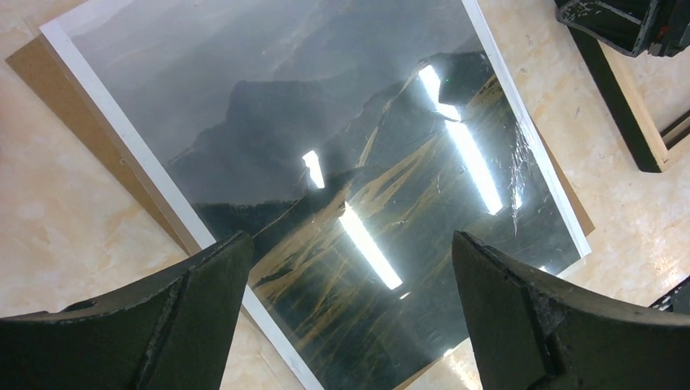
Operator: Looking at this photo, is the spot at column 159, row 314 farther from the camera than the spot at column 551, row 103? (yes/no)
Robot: No
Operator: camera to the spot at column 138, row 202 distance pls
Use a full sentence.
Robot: From the lens, the spot at column 138, row 202 is about 270 mm away.
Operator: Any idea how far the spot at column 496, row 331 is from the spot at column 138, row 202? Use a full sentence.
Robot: The spot at column 496, row 331 and the spot at column 138, row 202 are 267 mm apart.
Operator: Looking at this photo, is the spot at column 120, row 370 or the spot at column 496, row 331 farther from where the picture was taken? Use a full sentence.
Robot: Between the spot at column 120, row 370 and the spot at column 496, row 331, the one lying at greater depth is the spot at column 496, row 331.
